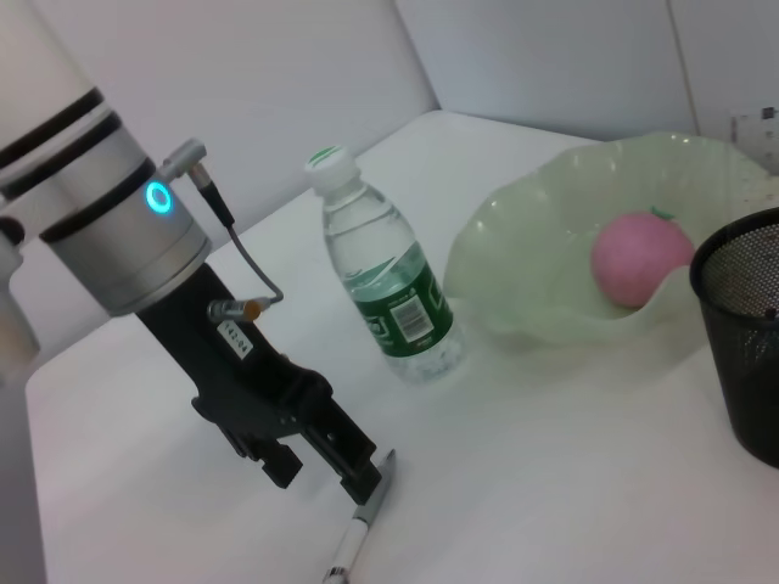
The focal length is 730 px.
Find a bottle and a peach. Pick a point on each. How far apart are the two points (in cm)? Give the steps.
Bottle: pixel (386, 286), depth: about 48.7 cm
Peach: pixel (640, 257), depth: about 46.3 cm
Offset across the image: about 16.0 cm
Depth offset = 48.7 - 46.3 = 2.4 cm
Distance = sqrt(offset across the image^2 + depth offset^2) = sqrt(16.0^2 + 2.4^2) = 16.2 cm
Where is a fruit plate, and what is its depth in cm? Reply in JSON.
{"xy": [523, 242], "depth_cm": 57.8}
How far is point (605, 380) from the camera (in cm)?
46.2
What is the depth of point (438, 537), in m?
0.421
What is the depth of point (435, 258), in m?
0.667
